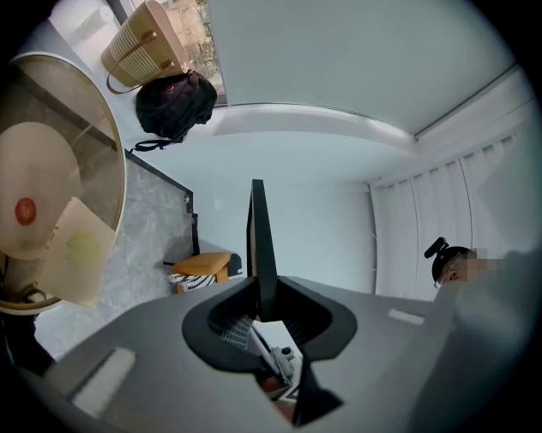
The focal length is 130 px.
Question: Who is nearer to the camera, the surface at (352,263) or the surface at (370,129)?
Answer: The surface at (370,129)

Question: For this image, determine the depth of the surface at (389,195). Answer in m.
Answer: Roughly 1.51 m

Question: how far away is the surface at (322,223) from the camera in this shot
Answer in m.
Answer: Roughly 1.59 m

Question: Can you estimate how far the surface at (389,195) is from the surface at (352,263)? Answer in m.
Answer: Roughly 1.15 m

